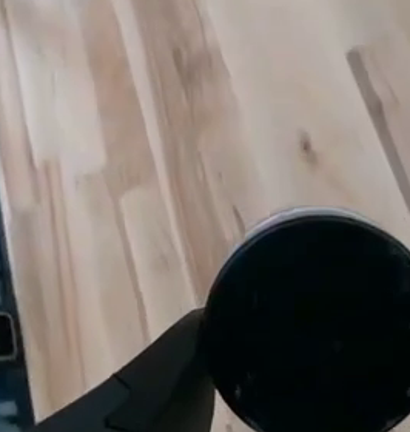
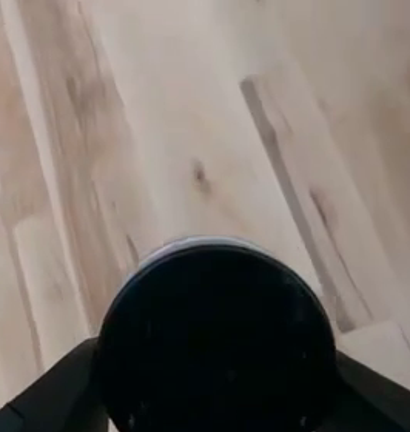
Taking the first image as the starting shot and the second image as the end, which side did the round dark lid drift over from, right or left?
right
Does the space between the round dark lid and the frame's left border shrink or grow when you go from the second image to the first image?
grow
